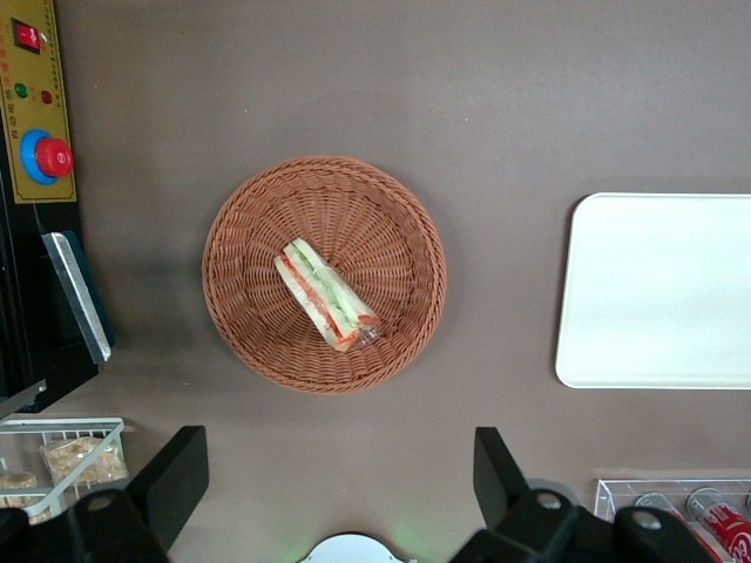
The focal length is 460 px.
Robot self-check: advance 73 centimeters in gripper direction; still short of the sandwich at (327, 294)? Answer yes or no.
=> No
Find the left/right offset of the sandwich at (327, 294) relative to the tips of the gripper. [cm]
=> 4.2 left
